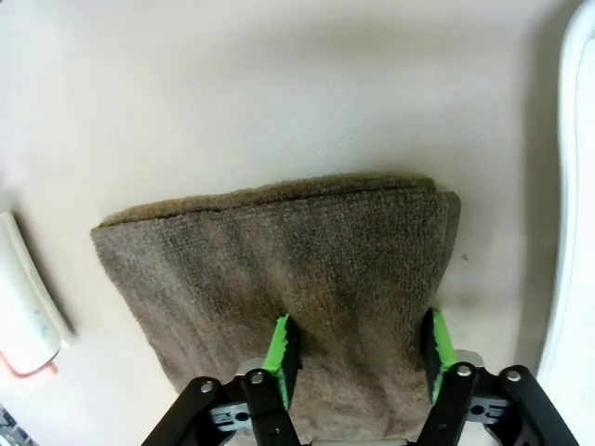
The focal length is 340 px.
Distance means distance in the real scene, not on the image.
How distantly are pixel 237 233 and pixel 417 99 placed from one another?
0.281ft

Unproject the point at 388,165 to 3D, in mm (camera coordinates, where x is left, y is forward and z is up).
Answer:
(-35, 119, 25)

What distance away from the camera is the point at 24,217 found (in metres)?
0.172

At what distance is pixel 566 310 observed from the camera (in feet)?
0.404

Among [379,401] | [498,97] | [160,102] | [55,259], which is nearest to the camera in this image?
[498,97]

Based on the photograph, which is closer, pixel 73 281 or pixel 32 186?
pixel 32 186

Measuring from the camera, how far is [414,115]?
0.110 m

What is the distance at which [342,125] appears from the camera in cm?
11.7

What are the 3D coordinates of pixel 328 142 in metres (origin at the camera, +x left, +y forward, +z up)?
(-0.013, 0.120, 0.033)

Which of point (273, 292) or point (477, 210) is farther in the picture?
point (273, 292)

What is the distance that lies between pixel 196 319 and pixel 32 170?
13.2cm

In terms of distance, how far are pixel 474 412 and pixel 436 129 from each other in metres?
0.095

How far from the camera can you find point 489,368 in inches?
5.66

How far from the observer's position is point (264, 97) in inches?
4.64

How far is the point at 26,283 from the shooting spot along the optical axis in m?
0.167

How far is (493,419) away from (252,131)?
13.0cm

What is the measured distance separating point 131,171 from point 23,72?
10.1 centimetres

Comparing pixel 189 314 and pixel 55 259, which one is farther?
pixel 55 259

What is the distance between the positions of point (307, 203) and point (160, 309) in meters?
0.095

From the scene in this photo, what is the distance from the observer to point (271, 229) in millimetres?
131

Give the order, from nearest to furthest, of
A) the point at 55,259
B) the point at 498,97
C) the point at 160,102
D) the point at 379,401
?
1. the point at 498,97
2. the point at 160,102
3. the point at 379,401
4. the point at 55,259

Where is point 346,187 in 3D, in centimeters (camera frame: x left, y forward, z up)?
(-2.0, 12.2, 1.7)

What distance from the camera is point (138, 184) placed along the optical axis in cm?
14.3
